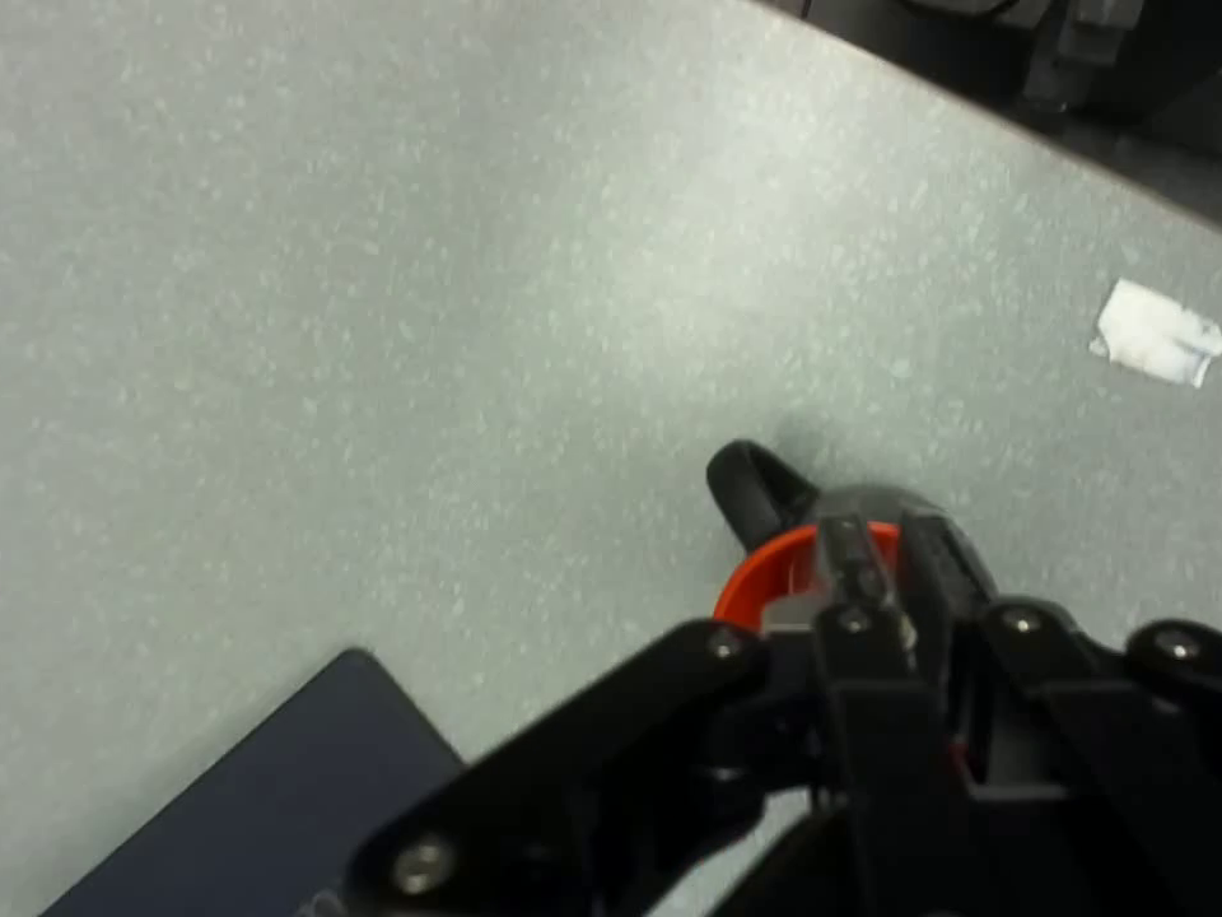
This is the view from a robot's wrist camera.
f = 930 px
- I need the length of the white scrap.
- About 4 cm.
